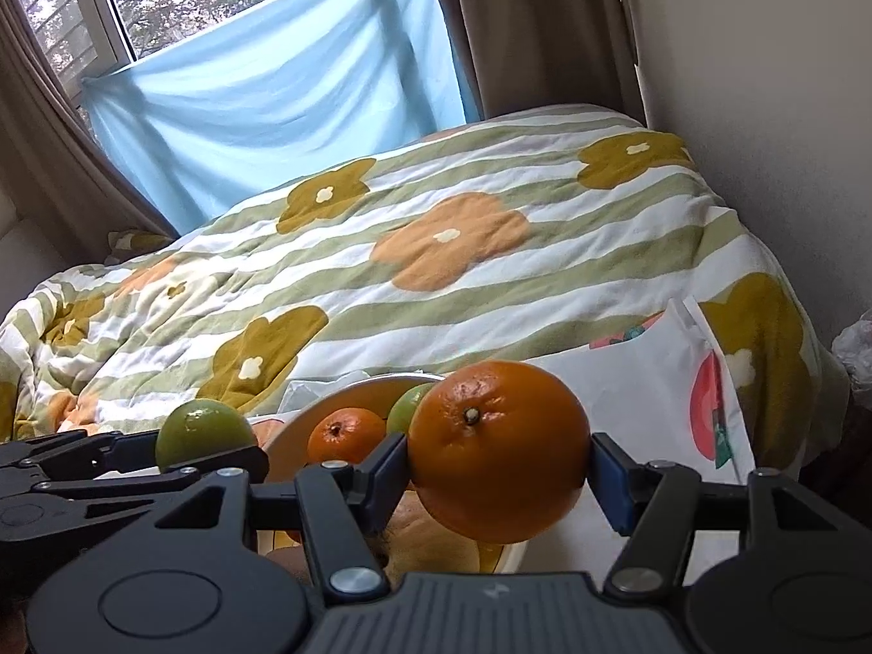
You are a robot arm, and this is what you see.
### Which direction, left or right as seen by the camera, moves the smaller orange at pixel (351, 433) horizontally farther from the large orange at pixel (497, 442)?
left

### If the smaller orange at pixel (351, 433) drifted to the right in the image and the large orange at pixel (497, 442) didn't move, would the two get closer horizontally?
yes

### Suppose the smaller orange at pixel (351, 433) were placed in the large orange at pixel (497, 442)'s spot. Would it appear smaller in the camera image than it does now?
no

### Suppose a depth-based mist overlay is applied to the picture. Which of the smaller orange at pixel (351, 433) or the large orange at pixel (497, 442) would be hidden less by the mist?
the large orange

